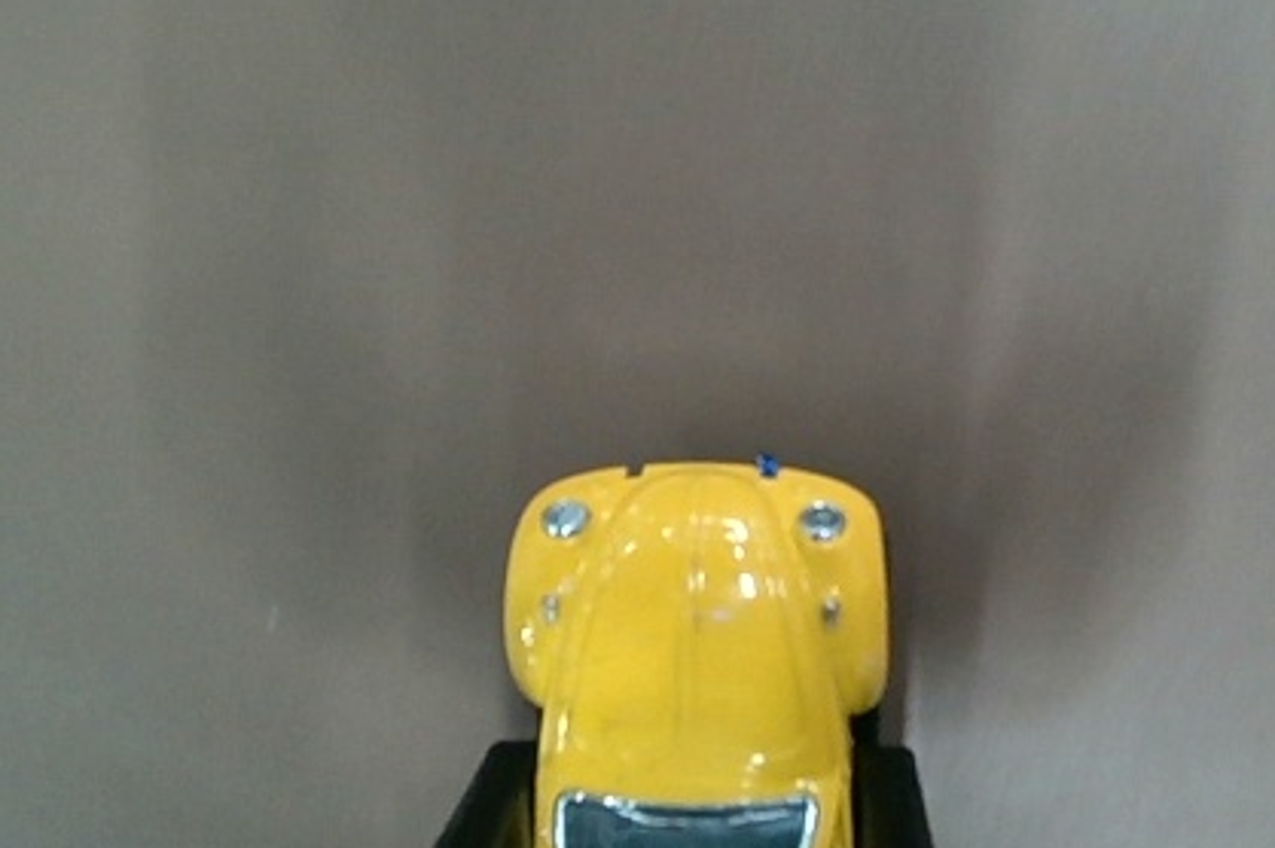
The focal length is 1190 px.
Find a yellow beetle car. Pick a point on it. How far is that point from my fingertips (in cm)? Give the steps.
Where the fingertips would meet: at (707, 812), depth ≈ 16.4 cm
Yellow beetle car: at (693, 605), depth ≈ 13.5 cm
Forward = object depth - fingertip depth = 13.5 - 16.4 = -2.9 cm
Right of the fingertips ≈ 0.0 cm
Down from the fingertips ≈ -3.4 cm
Total distance = sqrt(forward^2 + right^2 + down^2) = sqrt((-2.9)^2 + 0.0^2 + (-3.4)^2) = 4.5 cm
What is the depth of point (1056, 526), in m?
0.15
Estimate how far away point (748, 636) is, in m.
0.13
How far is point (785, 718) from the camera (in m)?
0.13
